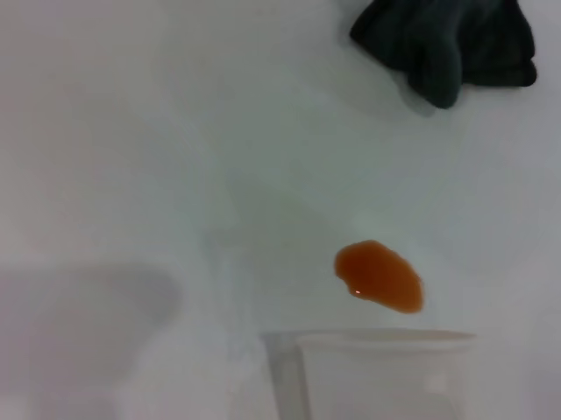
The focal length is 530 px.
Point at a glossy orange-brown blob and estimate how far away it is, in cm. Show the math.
Position in the image: (379, 276)
Edges: (335, 258), (423, 288)
Size in pixels = √((423 − 335)² + (288 − 258)²) = 93 px
Actual size ≈ 4.8 cm
Depth = focal length × actual size ÷ size in pixels = 530 × 4.8 ÷ 93 = 27.4 cm
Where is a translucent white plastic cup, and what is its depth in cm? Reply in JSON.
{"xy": [386, 372], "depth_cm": 25.5}
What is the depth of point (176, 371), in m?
0.23
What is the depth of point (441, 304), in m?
0.27
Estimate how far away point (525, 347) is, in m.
0.27
